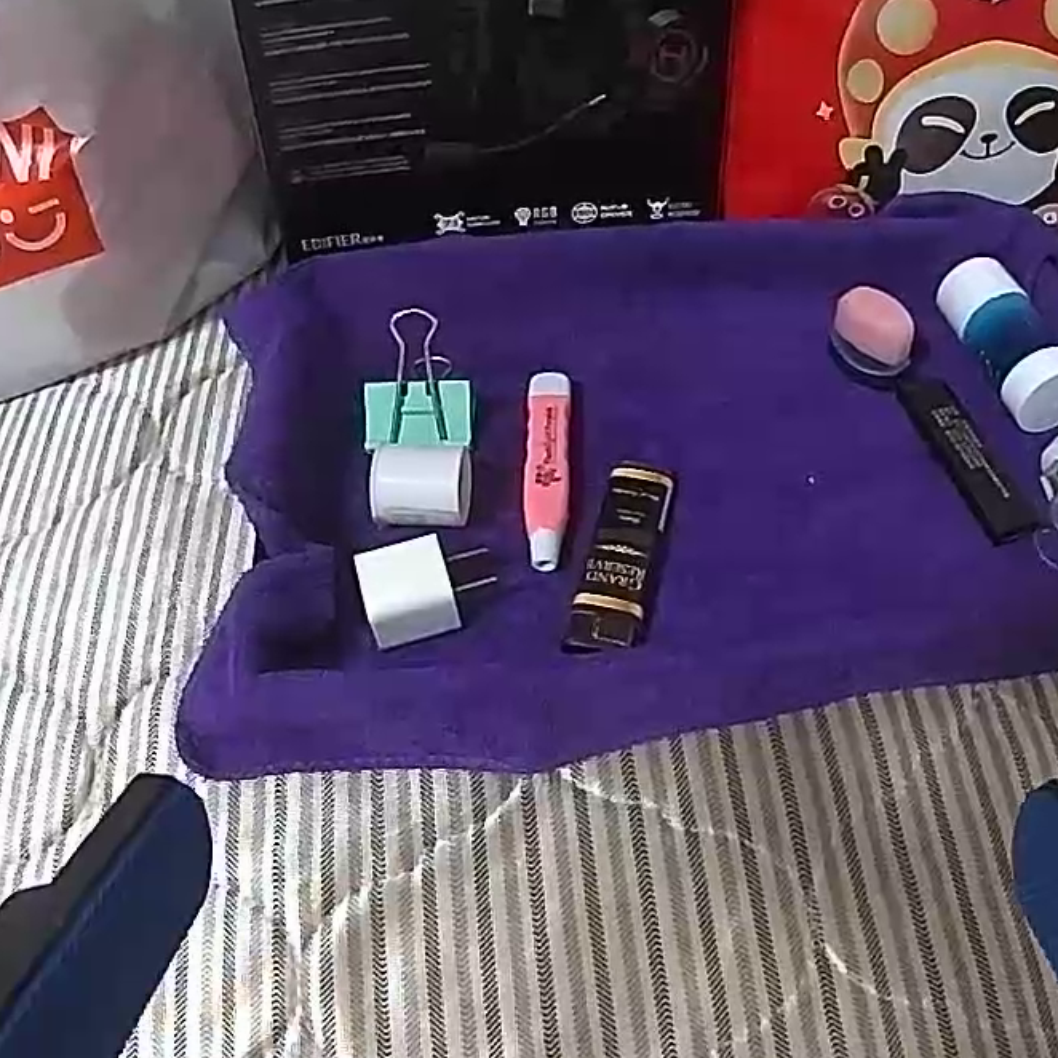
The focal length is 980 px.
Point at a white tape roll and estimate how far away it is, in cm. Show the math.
Pixel: (419, 481)
Endpoints: (369, 485), (470, 485)
Size in the image = 470 - 369 = 101 px
True size ≈ 3.5 cm
Distance = focal length · true size / size in the image = 980 · 3.5 / 101 = 34.0 cm
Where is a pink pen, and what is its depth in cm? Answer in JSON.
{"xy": [544, 453], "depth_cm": 35.5}
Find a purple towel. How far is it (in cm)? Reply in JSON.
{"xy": [828, 568], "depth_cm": 33.8}
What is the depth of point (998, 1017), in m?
0.241
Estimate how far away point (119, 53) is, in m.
0.301
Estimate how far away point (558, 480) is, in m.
0.347
